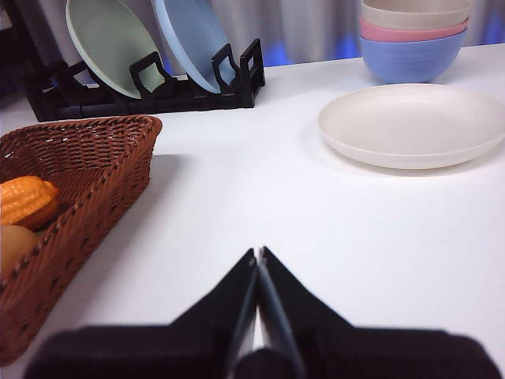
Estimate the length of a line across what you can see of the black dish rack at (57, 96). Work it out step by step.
Real span ≈ 41.6 cm
Edges: (28, 98), (263, 72)
Apparent span = sqrt((263 - 28)^2 + (98 - 72)^2) = 236 px
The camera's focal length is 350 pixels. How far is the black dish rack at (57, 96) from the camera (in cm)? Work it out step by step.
Distance = focal length * real span / apparent span = 350 * 41.6 / 236 = 61.7 cm
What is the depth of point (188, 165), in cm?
43.5
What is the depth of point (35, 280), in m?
0.218
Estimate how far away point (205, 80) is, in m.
0.542
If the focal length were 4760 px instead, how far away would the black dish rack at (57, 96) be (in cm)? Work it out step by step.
Distance = focal length * real span / apparent span = 4760 * 41.6 / 236 = 839.1 cm
